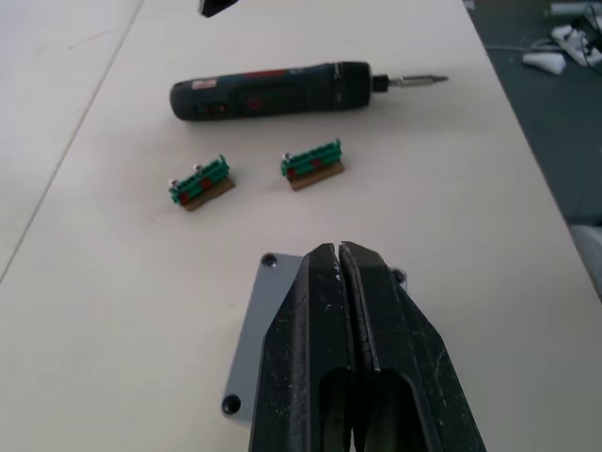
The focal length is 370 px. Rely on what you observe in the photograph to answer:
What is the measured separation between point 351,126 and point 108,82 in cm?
26.7

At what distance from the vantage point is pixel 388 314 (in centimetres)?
6.5

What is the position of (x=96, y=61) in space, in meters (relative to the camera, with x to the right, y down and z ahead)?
(-0.234, -0.187, 0.418)

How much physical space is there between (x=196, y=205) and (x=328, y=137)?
0.122 m

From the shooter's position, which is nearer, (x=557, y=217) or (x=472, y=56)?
(x=557, y=217)

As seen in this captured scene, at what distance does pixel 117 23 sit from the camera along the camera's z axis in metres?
0.468

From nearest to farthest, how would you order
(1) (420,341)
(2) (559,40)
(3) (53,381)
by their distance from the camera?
(1) (420,341)
(3) (53,381)
(2) (559,40)

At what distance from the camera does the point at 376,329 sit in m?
0.062

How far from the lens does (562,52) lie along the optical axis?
141.0 centimetres

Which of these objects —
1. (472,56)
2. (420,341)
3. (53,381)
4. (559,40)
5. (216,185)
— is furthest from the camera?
(559,40)

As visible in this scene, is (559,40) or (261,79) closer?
(261,79)

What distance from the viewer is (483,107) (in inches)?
12.74

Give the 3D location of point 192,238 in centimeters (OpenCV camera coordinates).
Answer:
(-7.7, 0.9, 26.2)

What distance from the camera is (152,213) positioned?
278mm

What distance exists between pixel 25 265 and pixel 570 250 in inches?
14.85

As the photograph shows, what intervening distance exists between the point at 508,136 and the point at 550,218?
8.4 cm

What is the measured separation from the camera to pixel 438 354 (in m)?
0.062

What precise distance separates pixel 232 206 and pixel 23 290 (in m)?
0.153

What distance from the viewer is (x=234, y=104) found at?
1.015 feet

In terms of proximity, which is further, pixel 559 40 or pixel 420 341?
pixel 559 40

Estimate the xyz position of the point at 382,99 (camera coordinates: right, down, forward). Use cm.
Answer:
(7.3, -11.4, 33.3)

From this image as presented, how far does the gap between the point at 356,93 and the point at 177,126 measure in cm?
16.0

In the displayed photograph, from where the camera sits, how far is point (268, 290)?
178 mm
